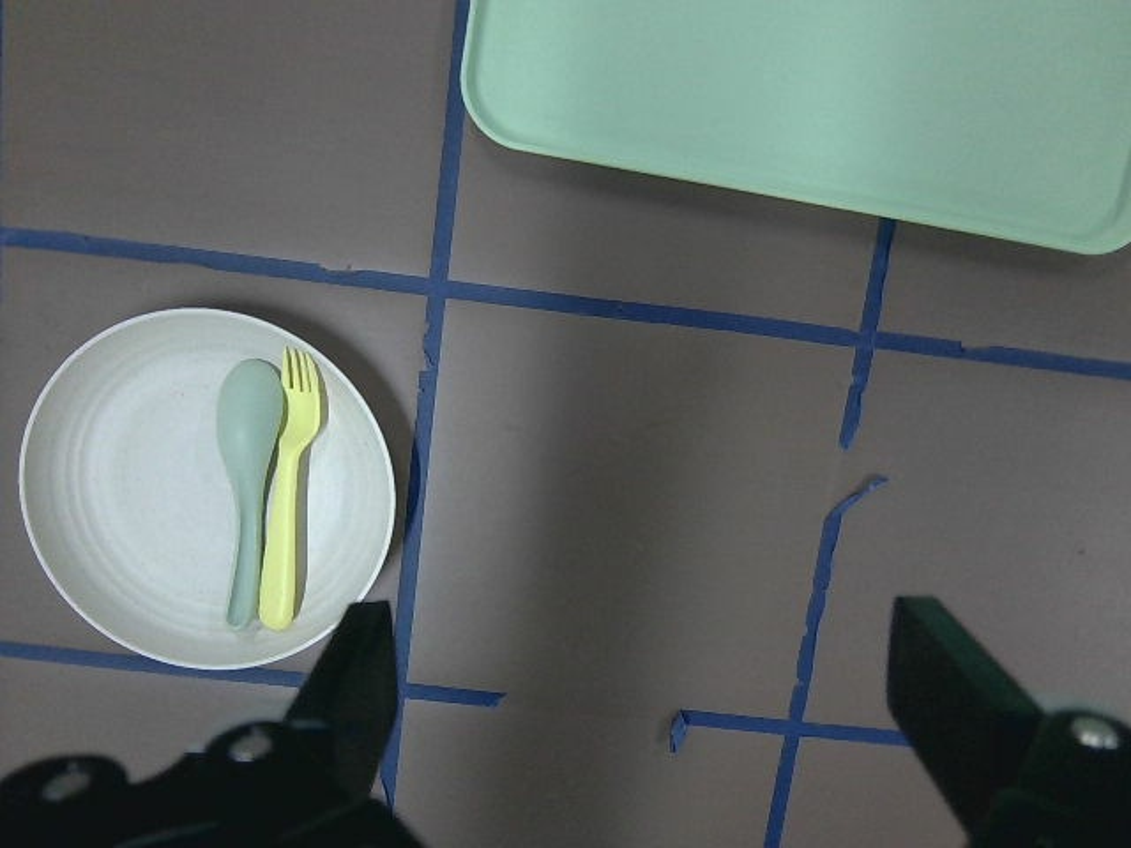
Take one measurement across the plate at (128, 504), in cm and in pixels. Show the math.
Real span ≈ 20.0 cm
Edge pixels: (79, 613), (331, 362)
Span in the image = √((331 - 79)² + (613 - 362)²) = 356 px
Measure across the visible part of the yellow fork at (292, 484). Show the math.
Real span ≈ 15.5 cm
Edge pixels: (278, 629), (305, 353)
Span in the image = √((305 - 278)² + (629 - 353)²) = 277 px
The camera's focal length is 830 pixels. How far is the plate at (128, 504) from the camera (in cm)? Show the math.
Distance = focal length · real span / span in the image = 830 · 20.0 / 356 = 46.6 cm
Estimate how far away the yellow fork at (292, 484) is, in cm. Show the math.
Distance = focal length · real span / span in the image = 830 · 15.5 / 277 = 46.4 cm
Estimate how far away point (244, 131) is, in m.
0.432
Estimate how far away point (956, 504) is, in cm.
47.6
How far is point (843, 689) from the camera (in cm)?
49.4
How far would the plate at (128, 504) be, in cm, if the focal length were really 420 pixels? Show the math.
Distance = focal length · real span / span in the image = 420 · 20.0 / 356 = 23.6 cm
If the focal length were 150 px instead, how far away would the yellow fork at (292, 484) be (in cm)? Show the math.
Distance = focal length · real span / span in the image = 150 · 15.5 / 277 = 8.4 cm
